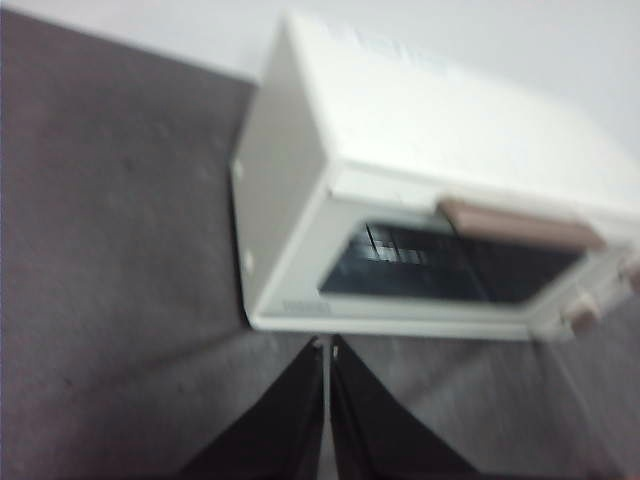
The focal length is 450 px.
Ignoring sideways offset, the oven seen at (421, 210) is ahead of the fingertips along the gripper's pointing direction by 6.7 inches.
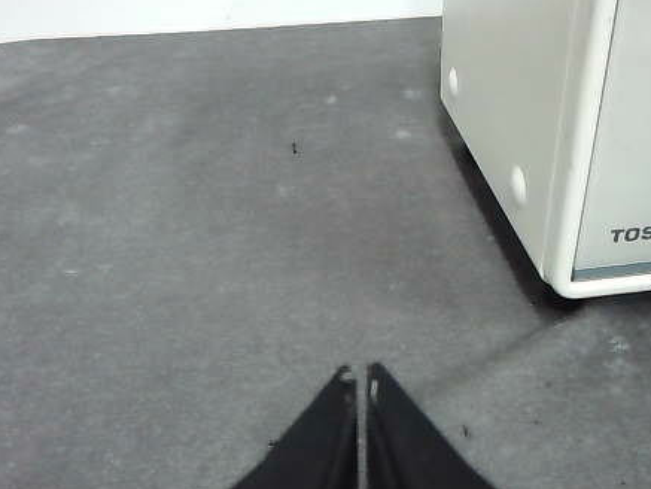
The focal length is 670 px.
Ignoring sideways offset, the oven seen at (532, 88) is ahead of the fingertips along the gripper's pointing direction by 6.3 inches.
